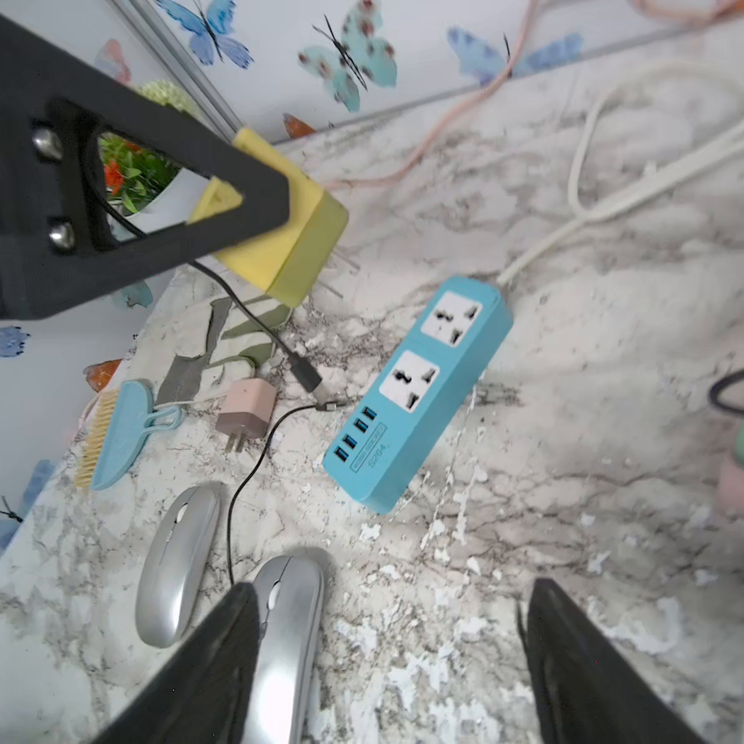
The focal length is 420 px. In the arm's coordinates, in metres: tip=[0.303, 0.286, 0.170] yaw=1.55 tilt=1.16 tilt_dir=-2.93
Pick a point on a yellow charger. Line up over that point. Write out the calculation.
Yellow charger: pixel (292, 245)
Where the gripper would land: (526, 660)
Gap right in the picture ≈ -0.022 m
Gap up in the picture ≈ 0.103 m
Picture right, in the arm's axes = (cos(yaw), sin(yaw)) = (cos(1.55), sin(1.55)) = (0.021, 1.000)
Picture up, in the arm's axes = (-sin(yaw), cos(yaw)) = (-1.000, 0.021)
Move = gap right · picture right + gap up · picture up = -0.022 · (0.021, 1.000) + 0.103 · (-1.000, 0.021) = (-0.103, -0.020) m
Goal = tip + move = (0.303, 0.286) + (-0.103, -0.020) = (0.200, 0.266) m
Distance to move = √((-0.103)² + (-0.020)²) = 0.105 m
Lined up before the move (within 0.02 m)? 0.105 ≥ 0.02, so no
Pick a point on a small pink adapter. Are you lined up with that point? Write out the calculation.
Small pink adapter: pixel (244, 410)
Where the gripper would land: (526, 660)
Gap right in the picture ≈ -0.196 m
Gap up in the picture ≈ 0.168 m
Picture right, in the arm's axes = (cos(yaw), sin(yaw)) = (cos(1.55), sin(1.55)) = (0.021, 1.000)
Picture up, in the arm's axes = (-sin(yaw), cos(yaw)) = (-1.000, 0.021)
Move = gap right · picture right + gap up · picture up = -0.196 · (0.021, 1.000) + 0.168 · (-1.000, 0.021) = (-0.172, -0.192) m
Goal = tip + move = (0.303, 0.286) + (-0.172, -0.192) = (0.131, 0.094) m
Distance to move = √((-0.172)² + (-0.192)²) = 0.258 m
Lined up (within 0.02 m)? 0.258 ≥ 0.02, so no
